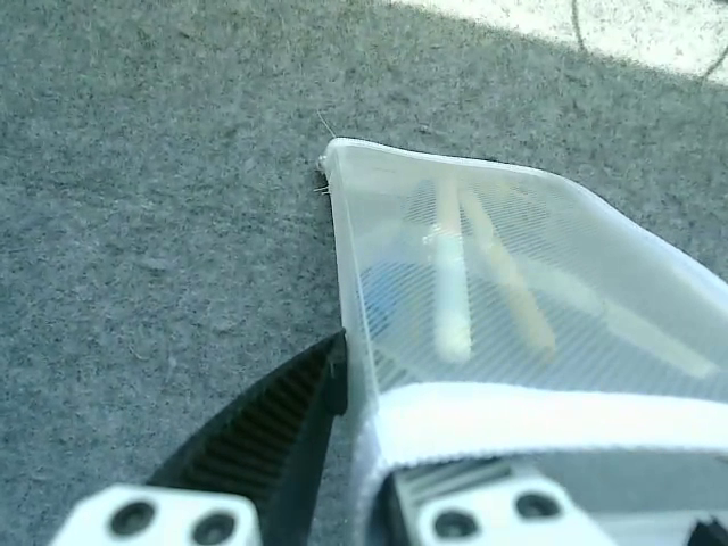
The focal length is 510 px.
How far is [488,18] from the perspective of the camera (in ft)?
0.919

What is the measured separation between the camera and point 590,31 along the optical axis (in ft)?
0.929

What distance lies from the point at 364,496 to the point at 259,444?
0.022 m

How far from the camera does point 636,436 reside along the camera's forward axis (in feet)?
0.338

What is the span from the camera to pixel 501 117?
0.281 metres

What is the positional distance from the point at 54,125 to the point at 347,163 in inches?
6.10

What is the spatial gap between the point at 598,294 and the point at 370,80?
159 millimetres

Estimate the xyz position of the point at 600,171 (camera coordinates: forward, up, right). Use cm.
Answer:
(28.4, 5.7, 13.1)

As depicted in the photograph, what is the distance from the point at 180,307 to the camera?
273mm

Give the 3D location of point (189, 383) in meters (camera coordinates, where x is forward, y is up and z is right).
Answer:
(0.274, -0.058, -0.092)

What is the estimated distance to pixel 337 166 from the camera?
262 millimetres

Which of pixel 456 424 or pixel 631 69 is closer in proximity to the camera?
pixel 456 424

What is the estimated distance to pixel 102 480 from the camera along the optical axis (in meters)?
0.273

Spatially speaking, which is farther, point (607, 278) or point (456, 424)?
point (607, 278)

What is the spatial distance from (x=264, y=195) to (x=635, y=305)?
189mm

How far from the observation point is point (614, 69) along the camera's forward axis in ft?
0.932

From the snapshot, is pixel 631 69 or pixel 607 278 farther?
pixel 631 69
